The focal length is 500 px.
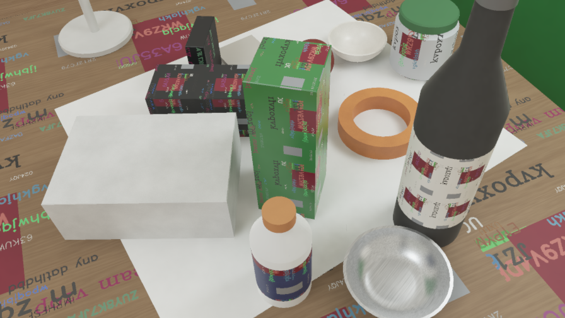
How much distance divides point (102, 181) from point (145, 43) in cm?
35.9

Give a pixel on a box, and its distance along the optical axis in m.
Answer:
(289, 120), 0.468 m

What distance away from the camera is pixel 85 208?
1.732 feet

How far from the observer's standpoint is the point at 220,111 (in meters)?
0.639

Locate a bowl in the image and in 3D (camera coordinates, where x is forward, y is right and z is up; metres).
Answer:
(357, 40), at (0.797, 0.120, 0.189)

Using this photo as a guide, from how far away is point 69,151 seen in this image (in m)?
0.571

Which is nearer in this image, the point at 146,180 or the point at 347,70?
the point at 146,180

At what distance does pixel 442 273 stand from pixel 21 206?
0.499 metres

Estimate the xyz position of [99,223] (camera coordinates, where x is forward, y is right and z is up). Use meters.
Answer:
(0.548, -0.201, -0.071)

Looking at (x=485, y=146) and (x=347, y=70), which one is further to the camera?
(x=347, y=70)

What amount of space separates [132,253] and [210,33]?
1.070 feet

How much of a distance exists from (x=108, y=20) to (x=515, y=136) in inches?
26.27

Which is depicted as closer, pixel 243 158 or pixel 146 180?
pixel 146 180

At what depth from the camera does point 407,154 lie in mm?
492

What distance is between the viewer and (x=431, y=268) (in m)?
0.522

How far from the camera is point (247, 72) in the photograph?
0.453 m

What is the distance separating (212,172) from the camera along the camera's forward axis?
542mm

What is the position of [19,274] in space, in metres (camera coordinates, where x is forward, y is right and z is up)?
(0.550, -0.290, -0.127)

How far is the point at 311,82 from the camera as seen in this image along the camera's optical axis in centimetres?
44.0

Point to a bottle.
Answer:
(282, 253)
